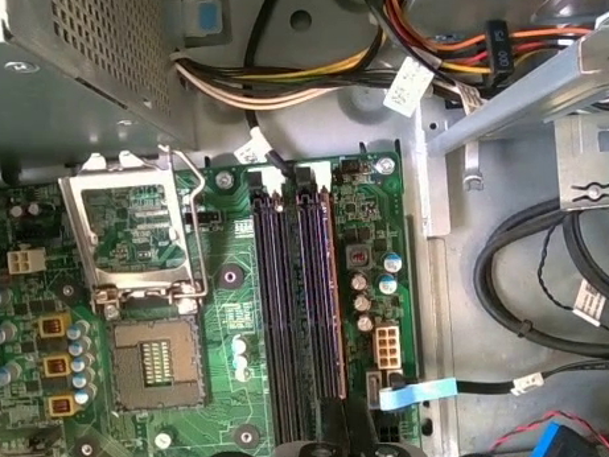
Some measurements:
Relative to the camera, the ram at pixel <329, 313> sits at a depth of 229 mm.
Ranking pixel <436, 416> and pixel <119, 175> by depth, the farther comes out as pixel <436, 416>.
Measured from the camera, pixel <406, 245> is 235 mm away.
Of the two, pixel <0, 27> and pixel <303, 428>, the farther is pixel <303, 428>.
Straight-line distance, the ram at pixel <329, 313> to pixel <476, 392>: 76 mm.
